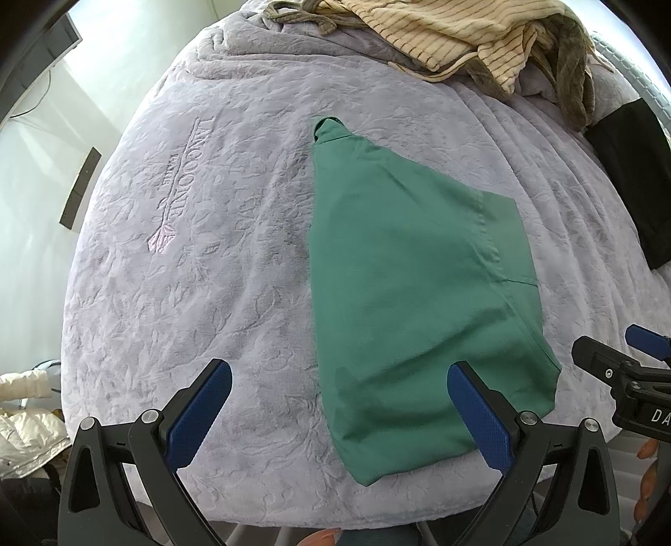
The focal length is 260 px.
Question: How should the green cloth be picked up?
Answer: Pinch it gently by an edge or corner and lift slowly so it doesn't bunch up or drag the cover beneath.

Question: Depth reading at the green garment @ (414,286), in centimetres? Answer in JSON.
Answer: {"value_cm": 20.7}

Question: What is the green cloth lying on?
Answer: It is lying on a soft, pale grey-lilac cover that looks like a bedspread.

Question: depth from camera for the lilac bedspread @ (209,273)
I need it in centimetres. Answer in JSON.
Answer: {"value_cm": 26.2}

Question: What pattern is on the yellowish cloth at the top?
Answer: Thin dark stripes

